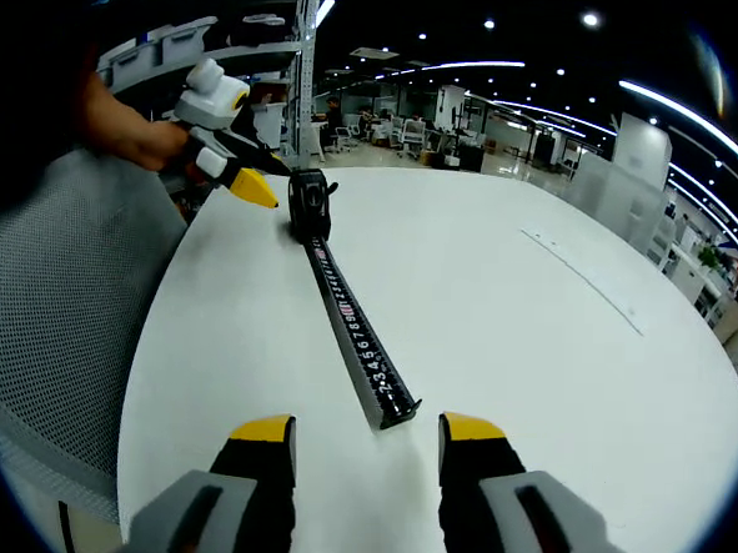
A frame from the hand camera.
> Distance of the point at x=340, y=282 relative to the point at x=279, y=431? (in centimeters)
18
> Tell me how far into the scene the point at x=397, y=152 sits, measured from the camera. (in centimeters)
496
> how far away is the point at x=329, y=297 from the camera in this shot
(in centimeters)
24
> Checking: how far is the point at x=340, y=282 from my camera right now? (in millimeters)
253
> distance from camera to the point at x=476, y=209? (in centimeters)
51
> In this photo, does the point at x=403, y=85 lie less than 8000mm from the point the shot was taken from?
Yep
